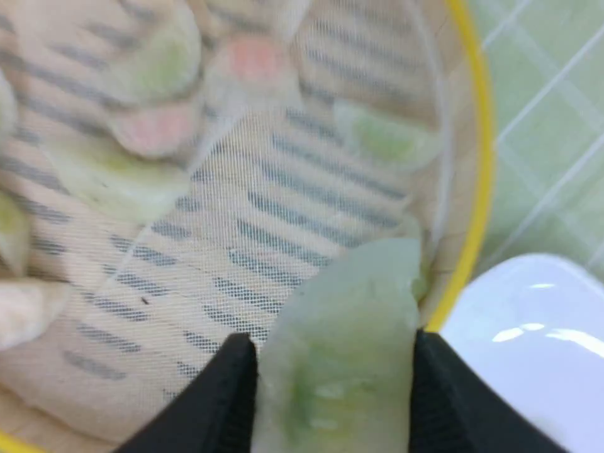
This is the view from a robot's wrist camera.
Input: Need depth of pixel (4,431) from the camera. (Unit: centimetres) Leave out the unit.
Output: 21.6
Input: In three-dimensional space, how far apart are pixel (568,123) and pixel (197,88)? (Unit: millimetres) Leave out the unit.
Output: 189
